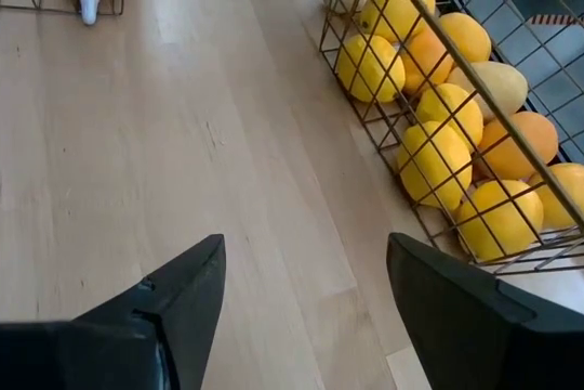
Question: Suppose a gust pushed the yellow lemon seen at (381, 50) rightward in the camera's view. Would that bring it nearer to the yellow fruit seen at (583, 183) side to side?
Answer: Yes.

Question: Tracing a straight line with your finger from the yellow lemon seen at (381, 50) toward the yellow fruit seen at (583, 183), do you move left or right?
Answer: Right.

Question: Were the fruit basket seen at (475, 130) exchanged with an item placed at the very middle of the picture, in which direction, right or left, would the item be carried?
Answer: Right.

